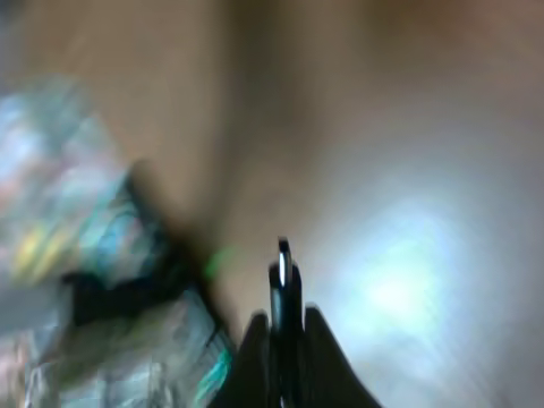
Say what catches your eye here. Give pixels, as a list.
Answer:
- charger (283, 270)

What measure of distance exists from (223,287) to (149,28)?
0.392m

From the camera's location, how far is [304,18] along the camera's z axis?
0.336 metres

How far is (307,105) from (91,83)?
0.563 metres

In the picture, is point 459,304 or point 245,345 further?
point 459,304

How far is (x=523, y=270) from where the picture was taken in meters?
0.234

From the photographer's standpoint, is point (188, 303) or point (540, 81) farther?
point (188, 303)

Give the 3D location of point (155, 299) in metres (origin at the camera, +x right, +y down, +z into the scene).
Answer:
(-0.146, 0.121, 0.465)

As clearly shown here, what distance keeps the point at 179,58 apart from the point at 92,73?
0.329m

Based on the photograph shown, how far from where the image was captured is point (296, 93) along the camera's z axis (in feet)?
1.164

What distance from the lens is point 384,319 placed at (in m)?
0.311

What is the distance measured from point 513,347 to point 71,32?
0.890 m

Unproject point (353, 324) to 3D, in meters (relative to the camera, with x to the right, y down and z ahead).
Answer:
(0.074, 0.110, 0.336)

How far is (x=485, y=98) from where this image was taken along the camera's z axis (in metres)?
0.238

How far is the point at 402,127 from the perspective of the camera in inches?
11.07

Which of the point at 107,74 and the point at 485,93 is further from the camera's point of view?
the point at 107,74

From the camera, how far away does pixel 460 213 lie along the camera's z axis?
258 mm

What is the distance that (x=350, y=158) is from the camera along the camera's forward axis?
12.52 inches
